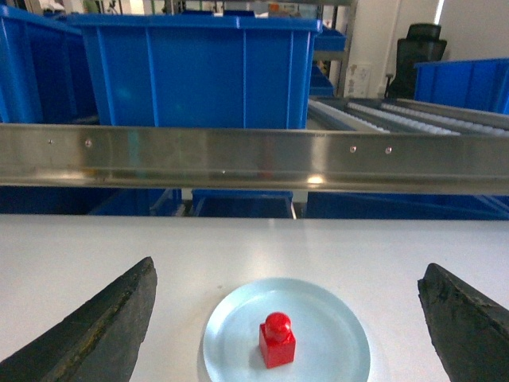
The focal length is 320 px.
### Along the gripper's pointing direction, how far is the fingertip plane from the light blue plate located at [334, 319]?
0.188m or so.

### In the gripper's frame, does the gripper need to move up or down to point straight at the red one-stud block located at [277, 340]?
It's down in the gripper's frame.

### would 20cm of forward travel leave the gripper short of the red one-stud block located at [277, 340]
no

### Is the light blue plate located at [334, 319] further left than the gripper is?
no

